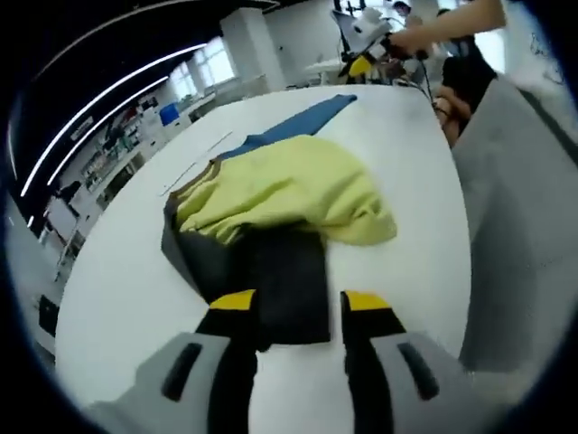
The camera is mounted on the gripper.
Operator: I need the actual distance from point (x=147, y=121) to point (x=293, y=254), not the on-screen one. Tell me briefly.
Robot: Straight line: 2595 mm.
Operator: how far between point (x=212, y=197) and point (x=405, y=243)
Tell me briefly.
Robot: Straight line: 286 mm.
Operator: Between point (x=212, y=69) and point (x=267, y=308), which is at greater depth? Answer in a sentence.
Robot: Point (x=212, y=69) sits farther back.
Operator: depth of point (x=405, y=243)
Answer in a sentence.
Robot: I'd estimate 167 mm.
